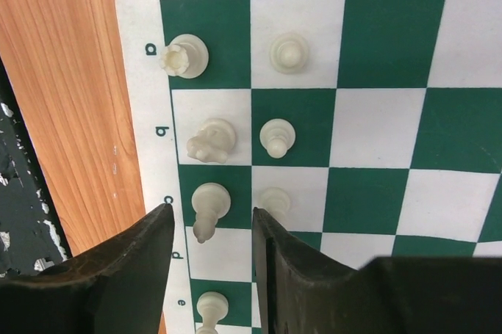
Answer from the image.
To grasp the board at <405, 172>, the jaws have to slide right.
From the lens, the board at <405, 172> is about 14.7 centimetres away.
